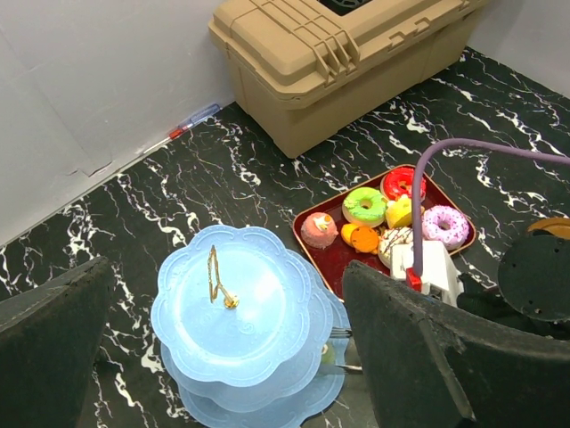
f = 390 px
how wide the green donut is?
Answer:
around 6.5 cm
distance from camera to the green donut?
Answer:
around 59.3 cm
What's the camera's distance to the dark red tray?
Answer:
around 59.6 cm
